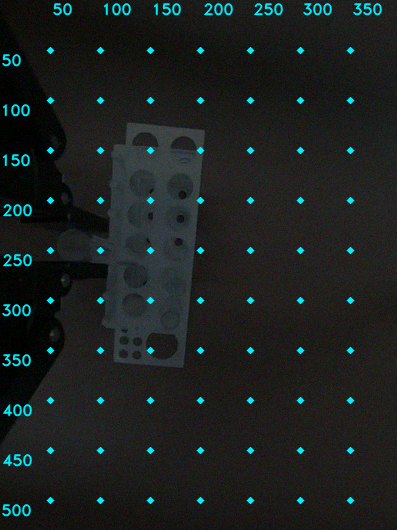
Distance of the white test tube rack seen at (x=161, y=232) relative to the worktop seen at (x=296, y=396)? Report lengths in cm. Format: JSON {"answer_cm": 29}
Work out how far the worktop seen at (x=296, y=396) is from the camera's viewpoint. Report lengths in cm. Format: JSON {"answer_cm": 42}
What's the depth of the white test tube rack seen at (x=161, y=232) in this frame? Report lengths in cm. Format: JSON {"answer_cm": 29}
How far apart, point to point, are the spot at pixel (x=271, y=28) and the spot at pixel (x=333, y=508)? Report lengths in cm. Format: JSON {"answer_cm": 62}
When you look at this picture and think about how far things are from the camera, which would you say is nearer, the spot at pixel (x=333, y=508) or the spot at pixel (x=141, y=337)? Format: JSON {"answer": "spot at pixel (x=141, y=337)"}
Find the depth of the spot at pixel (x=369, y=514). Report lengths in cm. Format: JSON {"answer_cm": 45}
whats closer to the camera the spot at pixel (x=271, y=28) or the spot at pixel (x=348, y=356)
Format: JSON {"answer": "spot at pixel (x=271, y=28)"}
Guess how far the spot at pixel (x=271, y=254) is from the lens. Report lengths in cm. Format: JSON {"answer_cm": 39}
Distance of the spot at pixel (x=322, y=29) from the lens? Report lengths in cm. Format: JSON {"answer_cm": 36}
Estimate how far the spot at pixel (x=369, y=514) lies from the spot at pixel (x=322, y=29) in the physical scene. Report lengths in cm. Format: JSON {"answer_cm": 63}
